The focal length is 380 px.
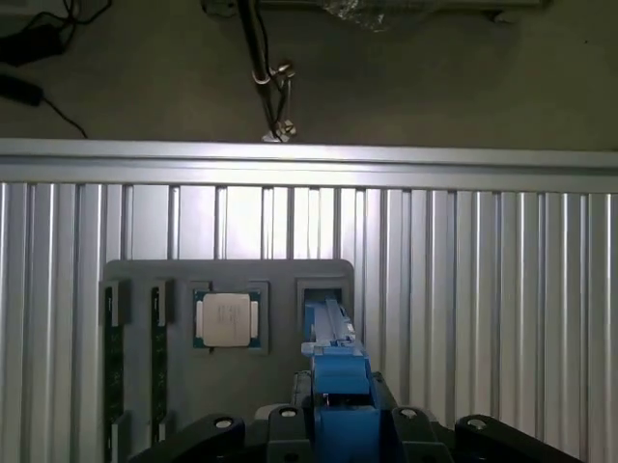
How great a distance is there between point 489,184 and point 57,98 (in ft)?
4.144

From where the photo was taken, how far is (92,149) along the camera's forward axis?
31.6 centimetres

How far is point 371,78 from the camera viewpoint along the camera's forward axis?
3.861 ft

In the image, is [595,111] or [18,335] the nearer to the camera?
[18,335]

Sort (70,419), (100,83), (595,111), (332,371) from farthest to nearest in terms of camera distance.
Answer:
(595,111) > (100,83) > (70,419) > (332,371)

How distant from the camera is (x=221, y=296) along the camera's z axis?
0.298 meters

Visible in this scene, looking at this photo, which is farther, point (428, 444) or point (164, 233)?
point (164, 233)

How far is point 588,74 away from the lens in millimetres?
1220

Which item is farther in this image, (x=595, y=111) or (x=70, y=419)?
(x=595, y=111)

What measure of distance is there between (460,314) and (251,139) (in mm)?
948

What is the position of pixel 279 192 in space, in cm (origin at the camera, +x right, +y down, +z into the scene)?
(-2.4, -3.7, 32.4)

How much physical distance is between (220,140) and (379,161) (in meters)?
0.907

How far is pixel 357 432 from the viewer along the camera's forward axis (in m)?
0.101

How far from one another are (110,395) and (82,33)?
4.074 ft

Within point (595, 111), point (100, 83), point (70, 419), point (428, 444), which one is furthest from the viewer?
point (595, 111)

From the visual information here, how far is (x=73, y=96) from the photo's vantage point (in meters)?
1.129

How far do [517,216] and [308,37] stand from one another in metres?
1.049

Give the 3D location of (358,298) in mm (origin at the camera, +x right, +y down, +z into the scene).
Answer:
(43, 53, 324)

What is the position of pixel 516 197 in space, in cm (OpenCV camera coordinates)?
(18.4, -3.4, 33.4)

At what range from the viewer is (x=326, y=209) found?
32.6cm

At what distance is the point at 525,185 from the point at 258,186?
23.5cm

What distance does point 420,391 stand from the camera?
1.062ft

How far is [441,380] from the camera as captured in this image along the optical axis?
32.4 centimetres
